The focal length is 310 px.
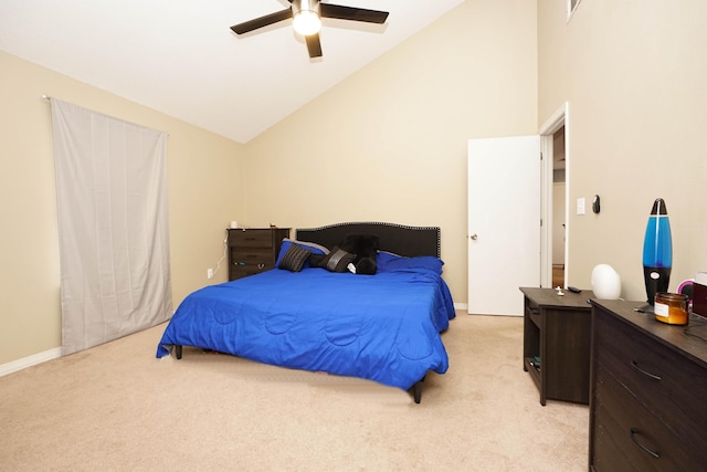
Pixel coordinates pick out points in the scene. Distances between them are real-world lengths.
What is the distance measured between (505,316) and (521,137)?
198 cm

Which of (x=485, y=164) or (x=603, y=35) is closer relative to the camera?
(x=603, y=35)

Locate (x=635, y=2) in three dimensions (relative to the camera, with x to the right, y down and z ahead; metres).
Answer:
(1.46, -1.20, 1.62)

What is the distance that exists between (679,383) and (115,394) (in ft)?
8.85

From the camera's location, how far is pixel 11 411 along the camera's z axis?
1810 millimetres

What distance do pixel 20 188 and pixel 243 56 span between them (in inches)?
85.2

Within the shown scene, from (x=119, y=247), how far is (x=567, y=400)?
3785mm

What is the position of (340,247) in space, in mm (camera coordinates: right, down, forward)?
(-155, 135, 3830)

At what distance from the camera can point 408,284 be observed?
2.68 m

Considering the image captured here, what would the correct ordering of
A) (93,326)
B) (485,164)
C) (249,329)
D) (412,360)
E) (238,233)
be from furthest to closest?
1. (238,233)
2. (485,164)
3. (93,326)
4. (249,329)
5. (412,360)

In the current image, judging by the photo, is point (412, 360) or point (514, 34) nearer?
point (412, 360)

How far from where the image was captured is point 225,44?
2.93m

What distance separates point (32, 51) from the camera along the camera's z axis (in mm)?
2354

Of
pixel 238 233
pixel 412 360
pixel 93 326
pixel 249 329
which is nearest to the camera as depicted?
pixel 412 360

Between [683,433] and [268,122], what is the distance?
15.4 ft

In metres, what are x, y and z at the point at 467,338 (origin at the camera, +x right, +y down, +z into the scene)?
(1.04, 0.94, 2.86)

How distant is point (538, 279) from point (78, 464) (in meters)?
3.85

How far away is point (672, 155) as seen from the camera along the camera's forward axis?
1.37 m

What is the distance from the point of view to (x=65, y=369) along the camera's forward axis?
7.69ft

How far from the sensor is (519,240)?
344 centimetres

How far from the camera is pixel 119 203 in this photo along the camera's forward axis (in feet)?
9.87

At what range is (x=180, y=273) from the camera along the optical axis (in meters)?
3.74

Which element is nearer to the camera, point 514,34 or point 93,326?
point 93,326
